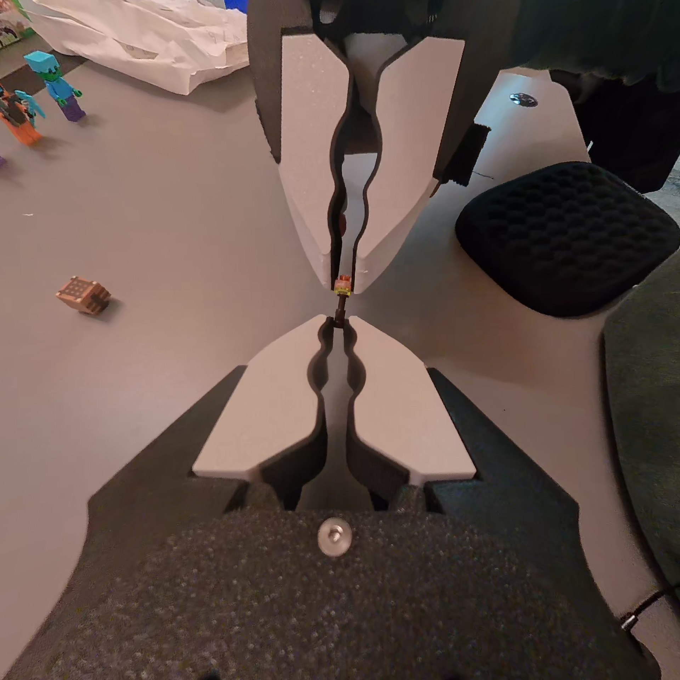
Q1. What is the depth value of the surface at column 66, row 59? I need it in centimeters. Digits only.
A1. 32.0

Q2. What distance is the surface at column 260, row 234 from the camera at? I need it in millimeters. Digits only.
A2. 220

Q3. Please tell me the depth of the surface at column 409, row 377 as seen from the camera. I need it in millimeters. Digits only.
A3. 91

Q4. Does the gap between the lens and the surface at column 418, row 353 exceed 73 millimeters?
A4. Yep.

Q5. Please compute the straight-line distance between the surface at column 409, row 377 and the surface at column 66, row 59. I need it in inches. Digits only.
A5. 20.3

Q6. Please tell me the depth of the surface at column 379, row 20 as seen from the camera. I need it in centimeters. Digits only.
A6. 10.4

